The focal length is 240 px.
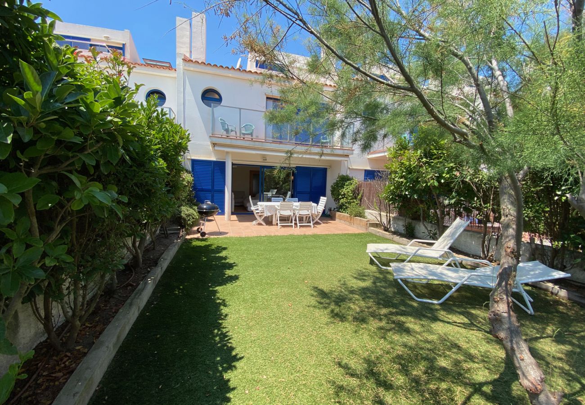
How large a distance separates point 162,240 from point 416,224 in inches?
297

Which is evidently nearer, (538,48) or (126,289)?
(538,48)

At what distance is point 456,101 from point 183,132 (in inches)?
198

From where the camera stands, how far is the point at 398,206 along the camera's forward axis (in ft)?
25.7

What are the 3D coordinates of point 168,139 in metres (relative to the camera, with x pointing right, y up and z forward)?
(-2.35, 1.19, 4.63)

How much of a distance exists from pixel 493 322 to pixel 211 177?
441 inches

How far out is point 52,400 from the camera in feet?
5.82

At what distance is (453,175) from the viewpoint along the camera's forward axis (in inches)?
233

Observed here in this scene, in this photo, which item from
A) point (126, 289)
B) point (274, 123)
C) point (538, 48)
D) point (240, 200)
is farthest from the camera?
point (240, 200)

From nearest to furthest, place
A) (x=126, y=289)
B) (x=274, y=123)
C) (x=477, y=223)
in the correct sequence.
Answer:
(x=126, y=289) < (x=274, y=123) < (x=477, y=223)

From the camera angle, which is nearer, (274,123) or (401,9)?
(401,9)

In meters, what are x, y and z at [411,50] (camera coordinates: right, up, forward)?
(1.13, 1.44, 2.32)

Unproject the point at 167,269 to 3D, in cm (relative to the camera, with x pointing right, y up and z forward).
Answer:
(-240, -129, 470)

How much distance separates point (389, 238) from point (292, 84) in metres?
5.89

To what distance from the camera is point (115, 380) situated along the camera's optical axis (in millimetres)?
2123

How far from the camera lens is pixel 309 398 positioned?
204cm

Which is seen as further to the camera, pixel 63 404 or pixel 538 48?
pixel 538 48

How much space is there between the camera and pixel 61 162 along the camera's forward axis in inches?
59.1

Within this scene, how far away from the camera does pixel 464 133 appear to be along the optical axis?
6.75 ft

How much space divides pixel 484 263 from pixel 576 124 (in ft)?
13.1

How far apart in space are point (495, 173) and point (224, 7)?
2558 millimetres

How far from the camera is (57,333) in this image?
2.54 meters

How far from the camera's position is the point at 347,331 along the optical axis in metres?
2.98
